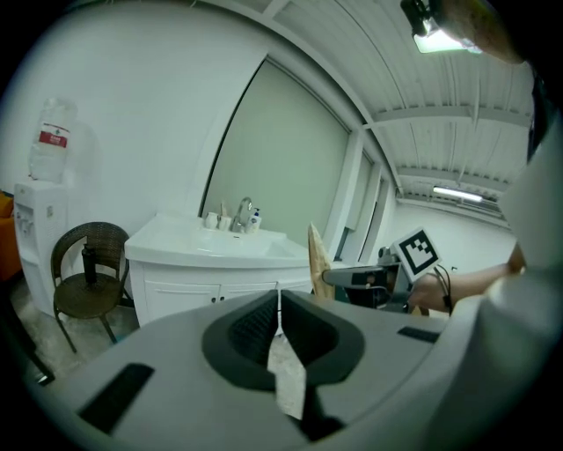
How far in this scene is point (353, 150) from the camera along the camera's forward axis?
1676 millimetres

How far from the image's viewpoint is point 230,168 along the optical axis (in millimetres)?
963

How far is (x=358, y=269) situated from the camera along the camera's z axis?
18.5cm

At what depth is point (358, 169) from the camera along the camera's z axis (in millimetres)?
1759

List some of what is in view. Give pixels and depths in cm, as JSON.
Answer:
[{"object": "packet", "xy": [316, 260], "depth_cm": 23.7}]

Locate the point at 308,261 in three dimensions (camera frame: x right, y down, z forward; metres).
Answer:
(0.156, 0.205, 0.739)

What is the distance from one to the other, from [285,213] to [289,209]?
71 millimetres

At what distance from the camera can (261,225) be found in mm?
1242

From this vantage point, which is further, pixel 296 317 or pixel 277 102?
pixel 277 102

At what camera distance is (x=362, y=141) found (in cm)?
170.8

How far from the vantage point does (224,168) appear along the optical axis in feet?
3.087

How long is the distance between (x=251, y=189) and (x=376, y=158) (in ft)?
8.756

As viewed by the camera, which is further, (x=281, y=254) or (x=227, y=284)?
(x=281, y=254)

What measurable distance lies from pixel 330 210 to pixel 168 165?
1825mm

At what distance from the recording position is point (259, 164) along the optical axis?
108.9 cm

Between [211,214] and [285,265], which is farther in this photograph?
[211,214]

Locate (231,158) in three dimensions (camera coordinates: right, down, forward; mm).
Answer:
(-390, -528, 951)

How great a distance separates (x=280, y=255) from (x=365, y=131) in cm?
237.7
